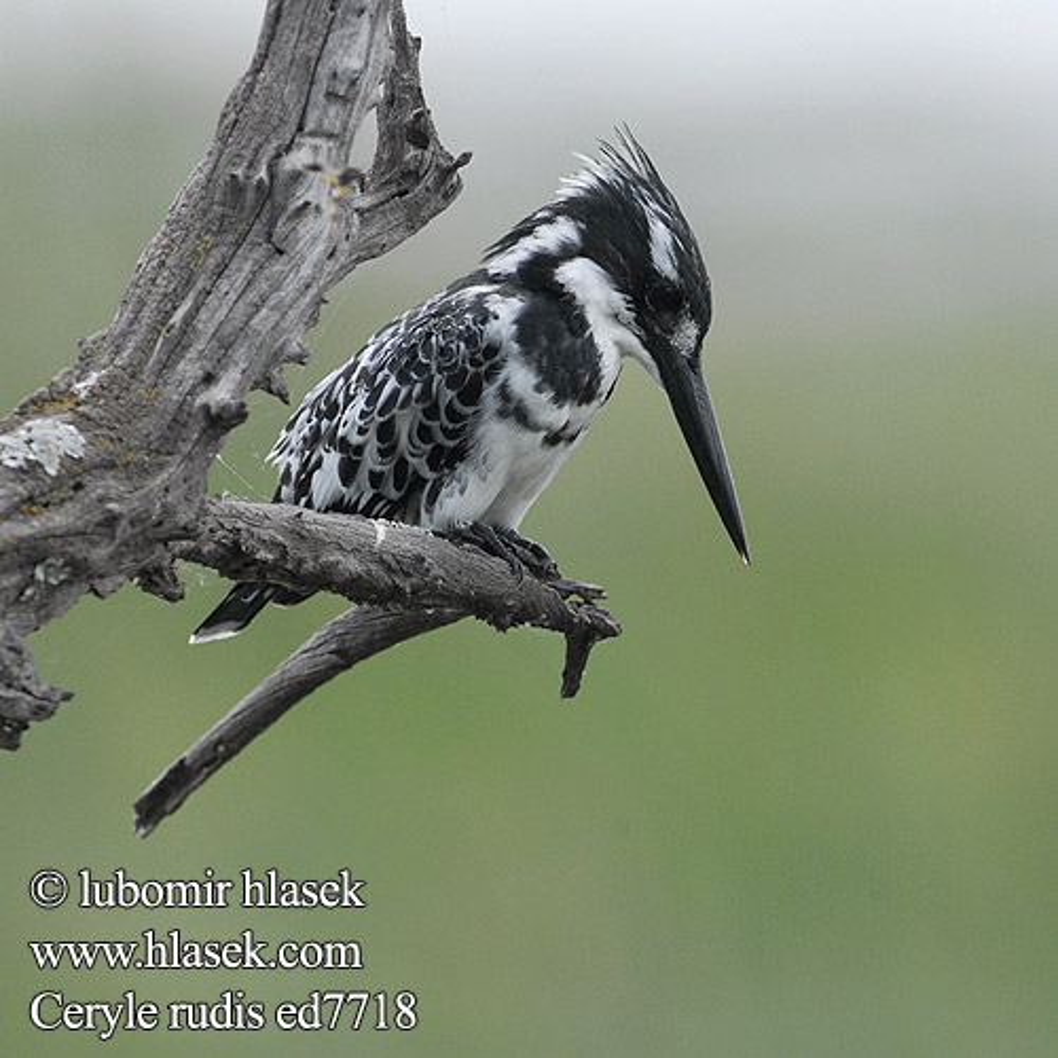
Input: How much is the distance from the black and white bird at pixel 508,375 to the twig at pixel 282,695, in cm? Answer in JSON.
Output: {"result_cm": 10.1}
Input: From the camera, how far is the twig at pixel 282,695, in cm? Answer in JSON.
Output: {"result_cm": 61.9}
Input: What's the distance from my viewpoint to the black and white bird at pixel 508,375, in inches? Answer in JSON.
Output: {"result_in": 25.2}
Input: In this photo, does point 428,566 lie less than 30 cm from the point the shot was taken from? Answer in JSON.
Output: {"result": false}
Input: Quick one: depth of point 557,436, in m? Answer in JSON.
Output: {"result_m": 0.654}
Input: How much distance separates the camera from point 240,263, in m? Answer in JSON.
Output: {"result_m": 0.517}
